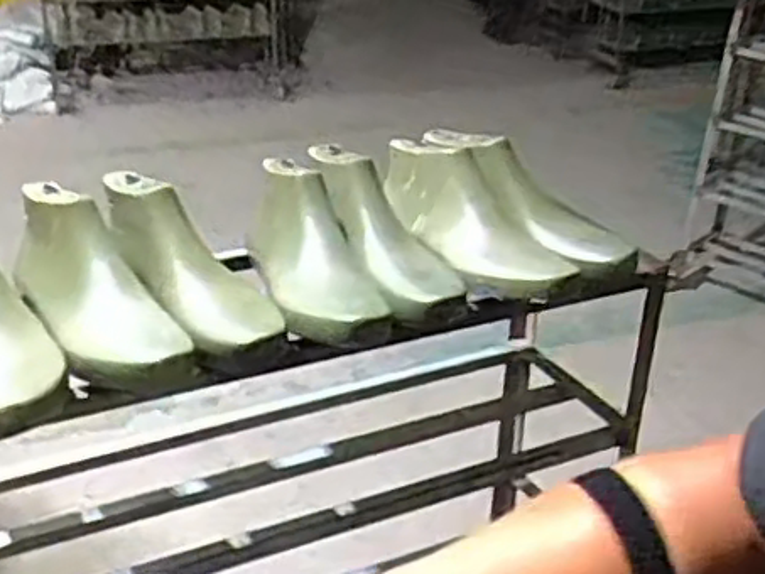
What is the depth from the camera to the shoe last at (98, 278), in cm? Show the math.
Edge pixels: (23, 184), (164, 386)
True span across the line of sight ≈ 21.5 cm
Span in the image = sqrt((164 - 23)^2 + (386 - 184)^2) = 246 px
Focal length ≈ 960 px
Distance = focal length * true span / span in the image = 960 * 21.5 / 246 = 83.9 cm
